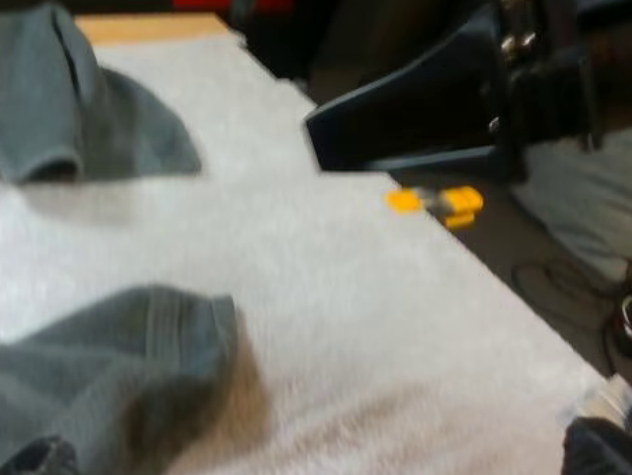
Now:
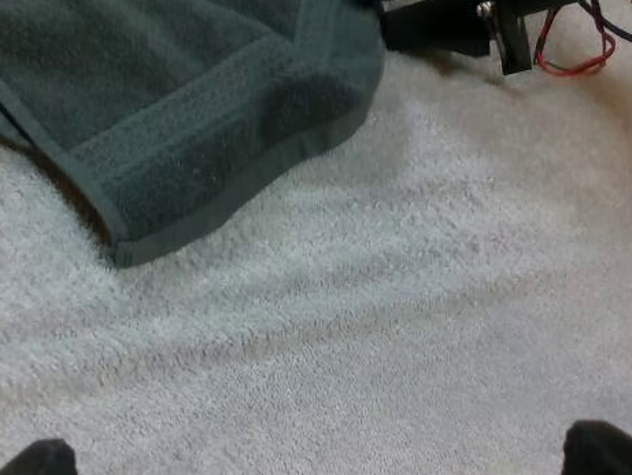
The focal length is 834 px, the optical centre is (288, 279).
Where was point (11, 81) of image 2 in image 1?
out of view
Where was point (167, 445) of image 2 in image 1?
out of view
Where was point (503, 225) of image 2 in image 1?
[381, 455]
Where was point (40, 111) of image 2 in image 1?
out of view
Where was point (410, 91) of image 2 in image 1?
[262, 359]
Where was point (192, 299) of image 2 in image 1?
out of view
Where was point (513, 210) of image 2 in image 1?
[386, 438]
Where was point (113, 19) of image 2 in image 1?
out of view
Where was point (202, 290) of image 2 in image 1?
out of view
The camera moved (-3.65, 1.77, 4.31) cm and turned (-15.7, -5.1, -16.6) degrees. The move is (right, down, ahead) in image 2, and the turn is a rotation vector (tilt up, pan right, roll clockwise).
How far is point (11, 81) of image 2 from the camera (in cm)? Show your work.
In image 1: out of view, so can't triangulate
Depth ≈ 39.0 cm
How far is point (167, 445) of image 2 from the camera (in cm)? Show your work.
In image 1: out of view, so can't triangulate
Depth ≈ 36.7 cm
